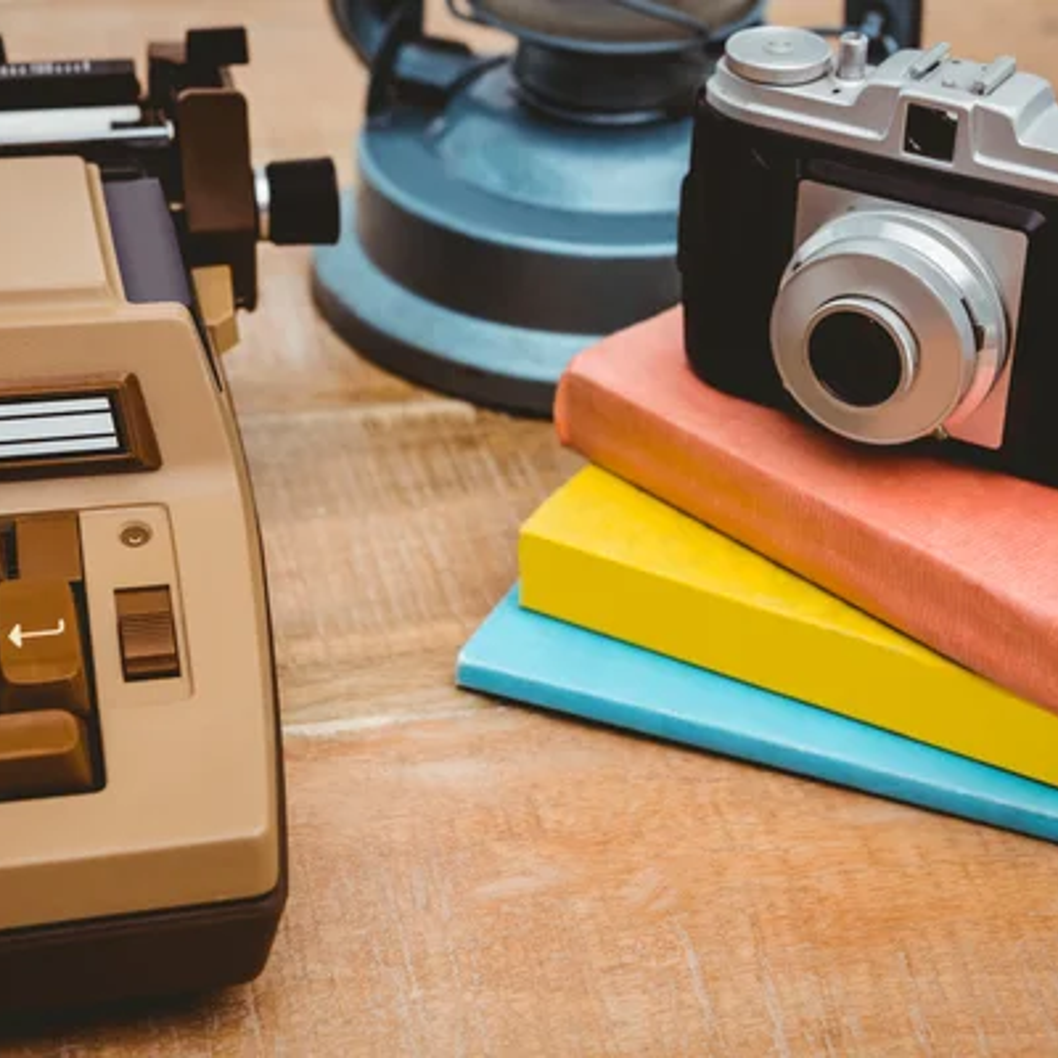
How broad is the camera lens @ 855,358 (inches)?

1.0 in.

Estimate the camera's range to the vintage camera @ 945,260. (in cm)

70.8 cm.

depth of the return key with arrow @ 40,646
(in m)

0.650 m.

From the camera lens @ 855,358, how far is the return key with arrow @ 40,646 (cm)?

22.2 cm.

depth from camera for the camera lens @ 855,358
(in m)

0.733 m.

